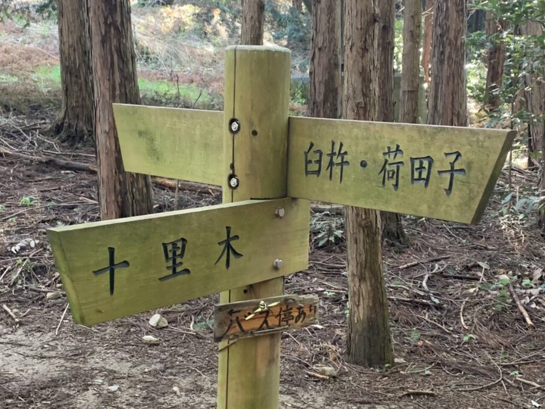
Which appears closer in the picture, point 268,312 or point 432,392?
point 268,312

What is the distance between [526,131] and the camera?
10453mm

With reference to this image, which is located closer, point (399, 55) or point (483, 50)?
point (483, 50)

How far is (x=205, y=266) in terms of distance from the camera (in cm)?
171

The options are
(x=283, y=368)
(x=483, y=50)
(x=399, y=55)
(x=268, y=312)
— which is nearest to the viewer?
(x=268, y=312)

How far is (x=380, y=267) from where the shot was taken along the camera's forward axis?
408 cm

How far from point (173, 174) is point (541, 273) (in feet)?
16.5

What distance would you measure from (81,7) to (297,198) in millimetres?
8332

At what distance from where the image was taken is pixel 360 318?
4200 mm

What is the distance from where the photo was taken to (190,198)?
24.4 ft

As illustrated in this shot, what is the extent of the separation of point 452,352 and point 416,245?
2.37m

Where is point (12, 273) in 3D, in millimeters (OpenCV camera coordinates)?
(-2446, 654, 5417)

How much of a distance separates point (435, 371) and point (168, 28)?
1767cm

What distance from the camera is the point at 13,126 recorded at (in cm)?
971

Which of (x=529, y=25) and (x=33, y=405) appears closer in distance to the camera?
(x=33, y=405)

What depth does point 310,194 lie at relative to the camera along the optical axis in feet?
6.24

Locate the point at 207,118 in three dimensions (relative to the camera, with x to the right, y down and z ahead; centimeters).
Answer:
(-24, -31, 209)

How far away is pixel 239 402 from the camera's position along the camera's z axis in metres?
2.08

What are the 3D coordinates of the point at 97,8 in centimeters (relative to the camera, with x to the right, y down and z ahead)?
(-149, -168, 493)

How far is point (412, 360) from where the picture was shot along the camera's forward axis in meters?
4.41

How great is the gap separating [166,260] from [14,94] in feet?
35.4

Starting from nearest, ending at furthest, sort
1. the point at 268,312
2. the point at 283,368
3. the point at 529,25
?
1. the point at 268,312
2. the point at 283,368
3. the point at 529,25

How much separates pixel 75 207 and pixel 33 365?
305 centimetres
